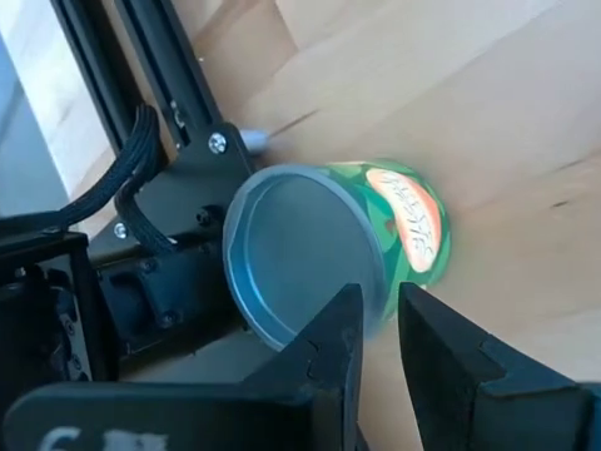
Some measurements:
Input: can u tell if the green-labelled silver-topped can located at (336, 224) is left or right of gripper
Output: Left.
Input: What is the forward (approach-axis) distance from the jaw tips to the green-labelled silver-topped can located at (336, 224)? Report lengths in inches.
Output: 1.2in.
